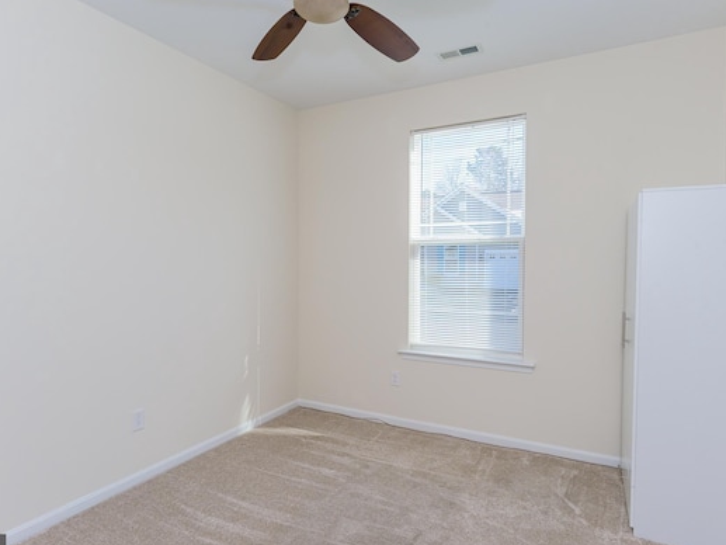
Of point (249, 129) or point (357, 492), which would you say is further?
point (249, 129)

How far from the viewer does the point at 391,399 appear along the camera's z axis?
12.3ft

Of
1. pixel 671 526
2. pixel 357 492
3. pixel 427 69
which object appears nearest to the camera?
pixel 671 526

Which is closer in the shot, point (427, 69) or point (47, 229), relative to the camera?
point (47, 229)

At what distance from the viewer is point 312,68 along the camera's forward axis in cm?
319

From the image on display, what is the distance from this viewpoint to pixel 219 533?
2.23m

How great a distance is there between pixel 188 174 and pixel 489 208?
2155mm

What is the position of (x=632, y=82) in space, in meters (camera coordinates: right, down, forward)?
(1.71, -1.21, 2.87)

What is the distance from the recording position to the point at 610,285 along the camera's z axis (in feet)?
9.75

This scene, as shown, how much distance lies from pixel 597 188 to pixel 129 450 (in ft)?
11.0

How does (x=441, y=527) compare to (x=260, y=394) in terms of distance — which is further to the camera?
(x=260, y=394)

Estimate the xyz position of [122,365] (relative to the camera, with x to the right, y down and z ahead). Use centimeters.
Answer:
(-141, 55, 264)

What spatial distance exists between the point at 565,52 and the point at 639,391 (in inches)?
84.8

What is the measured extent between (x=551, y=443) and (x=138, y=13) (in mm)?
3724

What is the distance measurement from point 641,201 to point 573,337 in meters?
1.21

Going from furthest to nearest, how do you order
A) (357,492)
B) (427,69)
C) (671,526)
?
(427,69), (357,492), (671,526)

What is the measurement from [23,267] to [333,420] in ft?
8.21

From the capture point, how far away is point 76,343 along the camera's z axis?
2401mm

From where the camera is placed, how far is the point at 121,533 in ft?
7.30

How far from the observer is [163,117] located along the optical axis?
112 inches

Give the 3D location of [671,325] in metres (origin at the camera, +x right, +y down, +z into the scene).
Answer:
(1.45, 0.25, 2.14)

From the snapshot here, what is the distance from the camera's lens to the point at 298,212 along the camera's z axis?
4.12 metres

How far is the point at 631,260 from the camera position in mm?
2469
